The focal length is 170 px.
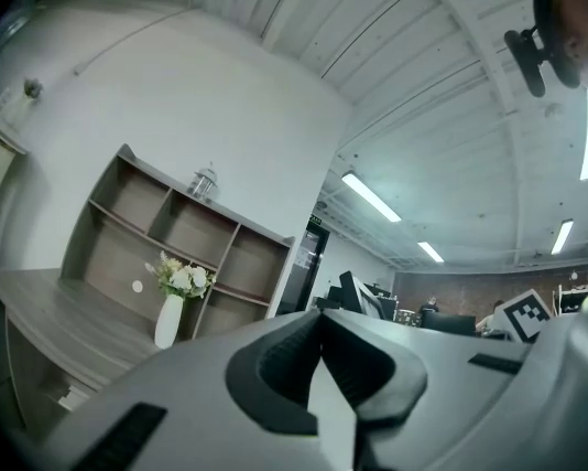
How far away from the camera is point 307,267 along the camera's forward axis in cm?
384.8

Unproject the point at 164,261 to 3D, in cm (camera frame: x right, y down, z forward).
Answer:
(-44.2, 9.3, 50.4)

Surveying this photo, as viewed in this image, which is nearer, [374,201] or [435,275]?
[374,201]

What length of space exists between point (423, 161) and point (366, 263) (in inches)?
134.45

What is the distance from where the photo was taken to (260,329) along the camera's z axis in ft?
0.269

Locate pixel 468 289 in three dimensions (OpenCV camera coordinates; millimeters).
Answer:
(4446, 1510, 2838)

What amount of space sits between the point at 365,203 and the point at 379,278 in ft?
9.764

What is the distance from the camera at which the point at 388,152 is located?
1711 mm

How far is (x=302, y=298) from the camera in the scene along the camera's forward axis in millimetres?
3644

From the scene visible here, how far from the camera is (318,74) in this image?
119.6 centimetres

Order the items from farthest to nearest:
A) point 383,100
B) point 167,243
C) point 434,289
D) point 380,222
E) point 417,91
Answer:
point 434,289 > point 380,222 > point 383,100 > point 417,91 > point 167,243

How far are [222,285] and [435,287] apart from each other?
5.329 m

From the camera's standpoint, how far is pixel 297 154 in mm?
984

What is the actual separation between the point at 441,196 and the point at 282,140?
2459mm

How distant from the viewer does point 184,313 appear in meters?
0.611

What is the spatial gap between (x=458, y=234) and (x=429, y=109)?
270.8cm

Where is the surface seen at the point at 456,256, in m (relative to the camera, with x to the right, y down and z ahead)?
(4.150, 0.613, 3.097)

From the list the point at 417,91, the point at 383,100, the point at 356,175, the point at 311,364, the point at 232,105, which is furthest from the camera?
the point at 356,175

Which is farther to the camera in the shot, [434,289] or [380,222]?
[434,289]

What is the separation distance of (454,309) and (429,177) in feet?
12.453

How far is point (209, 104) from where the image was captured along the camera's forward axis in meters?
0.764

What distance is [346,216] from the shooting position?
325.7 cm

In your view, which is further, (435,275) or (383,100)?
(435,275)
